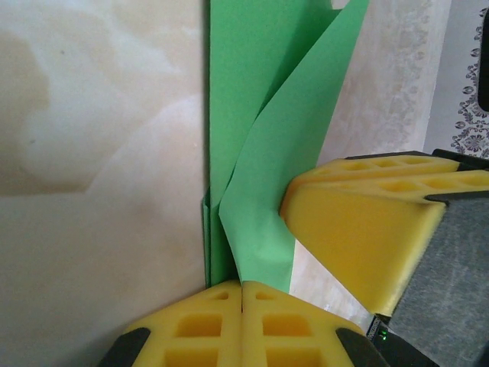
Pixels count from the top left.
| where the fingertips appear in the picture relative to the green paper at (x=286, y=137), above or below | below |
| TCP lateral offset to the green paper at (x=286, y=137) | 0.6 in to the right |
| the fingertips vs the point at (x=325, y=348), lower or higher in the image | higher |
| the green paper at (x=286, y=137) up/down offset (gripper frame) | 1.7 in up |
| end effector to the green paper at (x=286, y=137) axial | 1.0 in |
